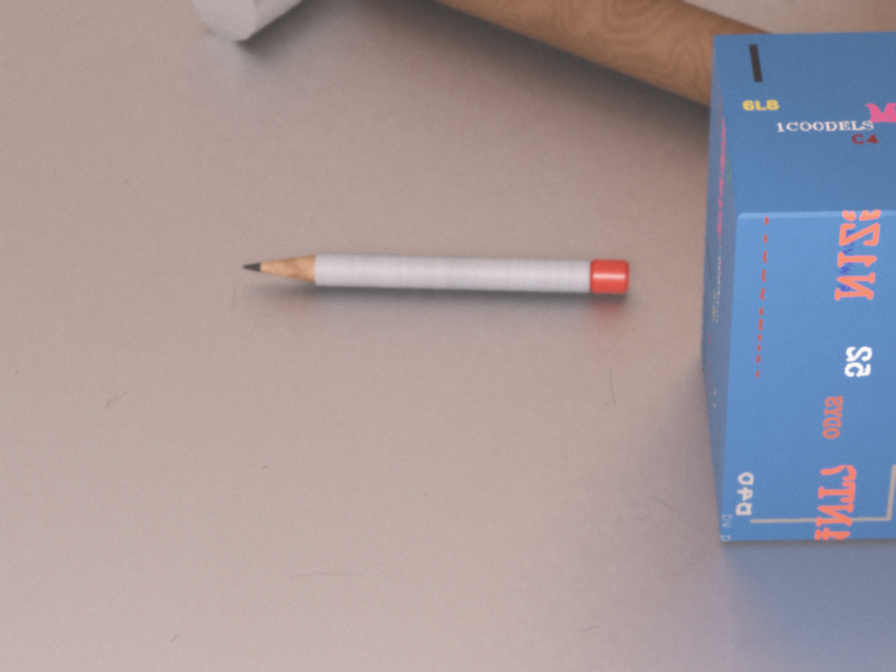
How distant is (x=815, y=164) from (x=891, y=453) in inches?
2.83

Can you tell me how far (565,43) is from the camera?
2.451ft

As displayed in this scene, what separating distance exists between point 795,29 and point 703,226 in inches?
3.95

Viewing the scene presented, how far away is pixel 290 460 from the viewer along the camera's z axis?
0.63 metres

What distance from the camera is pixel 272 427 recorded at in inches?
25.05

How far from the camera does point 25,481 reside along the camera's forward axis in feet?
2.05

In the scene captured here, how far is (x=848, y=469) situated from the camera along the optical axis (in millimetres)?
586

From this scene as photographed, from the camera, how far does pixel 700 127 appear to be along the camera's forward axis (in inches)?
28.69

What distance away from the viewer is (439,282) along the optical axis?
26.42 inches

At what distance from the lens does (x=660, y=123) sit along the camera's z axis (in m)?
0.73

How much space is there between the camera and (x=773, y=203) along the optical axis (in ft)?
1.78

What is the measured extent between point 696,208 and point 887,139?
0.14 metres

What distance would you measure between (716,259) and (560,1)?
16.7 centimetres

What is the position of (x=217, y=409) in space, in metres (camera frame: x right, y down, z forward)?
(-0.057, 0.018, 0.642)

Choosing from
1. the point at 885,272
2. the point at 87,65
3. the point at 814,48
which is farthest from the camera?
the point at 87,65

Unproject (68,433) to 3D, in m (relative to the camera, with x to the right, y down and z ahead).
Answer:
(-0.092, 0.024, 0.637)

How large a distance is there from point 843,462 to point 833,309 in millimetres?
44

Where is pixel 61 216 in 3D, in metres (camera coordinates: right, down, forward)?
(-0.104, -0.032, 0.705)

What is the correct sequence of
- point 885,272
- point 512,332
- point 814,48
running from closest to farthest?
point 885,272, point 814,48, point 512,332

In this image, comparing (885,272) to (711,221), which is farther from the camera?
(711,221)

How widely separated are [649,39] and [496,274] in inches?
3.90

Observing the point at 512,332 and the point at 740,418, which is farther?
the point at 512,332

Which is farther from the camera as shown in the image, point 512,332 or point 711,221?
point 512,332
